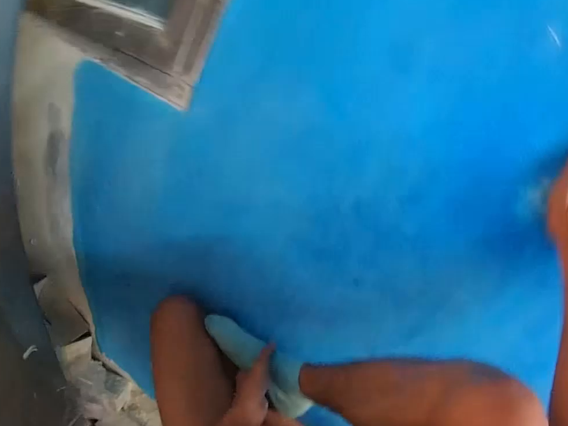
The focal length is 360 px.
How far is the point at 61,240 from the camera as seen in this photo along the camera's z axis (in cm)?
87.1

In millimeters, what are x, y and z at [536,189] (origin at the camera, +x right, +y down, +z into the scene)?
(276, -33, 321)

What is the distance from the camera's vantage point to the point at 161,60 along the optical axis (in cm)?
49.8

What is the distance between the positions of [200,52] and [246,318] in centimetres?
44.4

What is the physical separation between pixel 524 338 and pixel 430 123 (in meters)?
0.313

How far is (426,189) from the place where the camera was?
0.393 metres

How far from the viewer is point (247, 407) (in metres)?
0.472

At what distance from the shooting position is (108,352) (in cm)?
101.1

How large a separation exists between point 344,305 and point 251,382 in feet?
0.619

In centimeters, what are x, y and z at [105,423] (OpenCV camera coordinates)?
(-58.6, 60.8, 84.9)

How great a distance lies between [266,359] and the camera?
53.0 centimetres

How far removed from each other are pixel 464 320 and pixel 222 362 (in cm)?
37.9

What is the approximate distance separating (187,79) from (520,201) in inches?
18.76

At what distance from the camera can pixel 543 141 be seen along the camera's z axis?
30.0cm

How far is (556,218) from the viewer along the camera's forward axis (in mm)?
302

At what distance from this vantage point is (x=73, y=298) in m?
0.957

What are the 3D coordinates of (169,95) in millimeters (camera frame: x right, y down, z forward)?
(-183, -184, 517)
